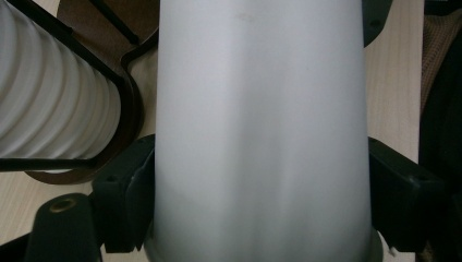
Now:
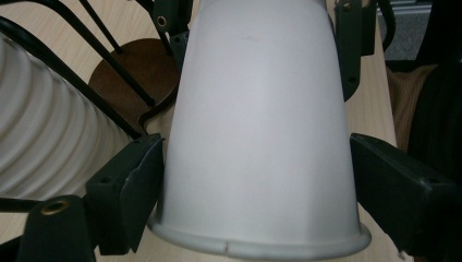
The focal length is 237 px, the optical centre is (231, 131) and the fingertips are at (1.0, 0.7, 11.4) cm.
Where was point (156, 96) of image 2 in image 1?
[140, 32]
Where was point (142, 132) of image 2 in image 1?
[125, 76]
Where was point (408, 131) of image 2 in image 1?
[429, 87]
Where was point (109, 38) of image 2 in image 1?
out of view
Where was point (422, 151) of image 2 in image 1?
[440, 110]
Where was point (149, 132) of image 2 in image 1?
[134, 77]
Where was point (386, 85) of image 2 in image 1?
[420, 31]
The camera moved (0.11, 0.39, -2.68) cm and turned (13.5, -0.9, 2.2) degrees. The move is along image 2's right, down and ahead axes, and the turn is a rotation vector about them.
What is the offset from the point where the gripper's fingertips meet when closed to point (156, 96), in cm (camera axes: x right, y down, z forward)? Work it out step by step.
Same point in image 1: (140, 32)
Lens distortion: small
With the camera's turn undone = (140, 32) rotated by (-13.5, 0.9, -2.2) degrees = (147, 96)
Parallax in x = 147 - 156 = -9 px, too small to triangulate
Estimated depth ~ 23.4 cm
Right of the camera = (x - centre x) * depth / focal length = (156 - 231) * 23.4 / 237 = -7.4 cm
Down from the camera = (y - centre y) * depth / focal length = (96 - 131) * 23.4 / 237 = -3.5 cm
Offset = (right, down, depth) - fingertips = (-7.4, -3.5, 23.4) - (1.0, 0.7, 11.4) = (-8.4, -4.2, 12.0) cm
Between the fingers? no
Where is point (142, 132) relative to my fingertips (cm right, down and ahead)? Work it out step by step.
Same point in image 1: (125, 76)
Lens distortion: small
With the camera's turn undone = (125, 76) rotated by (-13.5, 0.9, -2.2) degrees = (131, 137)
Parallax in x = 131 - 142 = -11 px
Pixels from centre = 131 - 231 = -100 px
Depth = (focal length * move right - pixels from centre * move ahead) / parallax = (237 * 0.11 - (-100) * (-2.68)) / (-11) = (26.07 - 268) / (-11) = -241.93 / (-11) = 22.0 cm
Right of the camera = (x - centre x) * depth / focal length = (142 - 231) * 22.0 / 237 = -8.3 cm
Down from the camera = (y - centre y) * depth / focal length = (132 - 131) * 22.0 / 237 = 0.1 cm
Offset = (right, down, depth) - fingertips = (-8.3, 0.1, 22.0) - (1.0, 0.7, 11.4) = (-9.3, -0.6, 10.6) cm
Between the fingers? no
